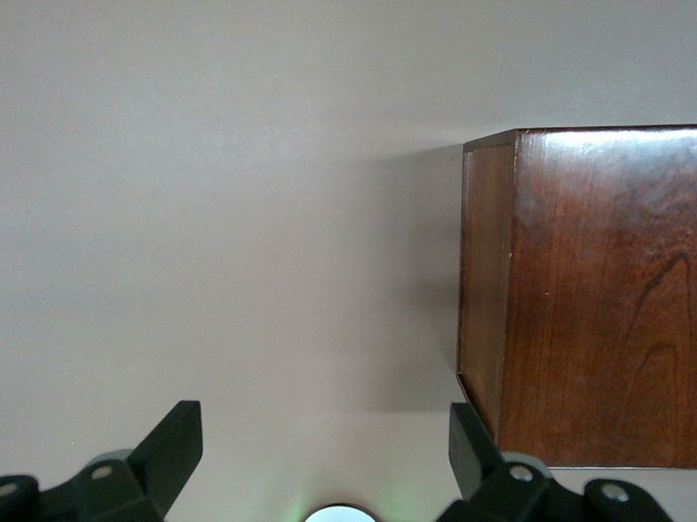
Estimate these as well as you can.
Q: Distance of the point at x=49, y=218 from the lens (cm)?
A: 61.7 centimeters
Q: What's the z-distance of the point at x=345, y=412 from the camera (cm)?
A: 66.7 centimeters
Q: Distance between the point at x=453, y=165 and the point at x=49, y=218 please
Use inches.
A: 23.3 inches
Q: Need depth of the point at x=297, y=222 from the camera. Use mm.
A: 606 millimeters
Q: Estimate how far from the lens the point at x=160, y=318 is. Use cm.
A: 64.5 centimeters
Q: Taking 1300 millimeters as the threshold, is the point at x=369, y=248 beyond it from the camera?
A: no
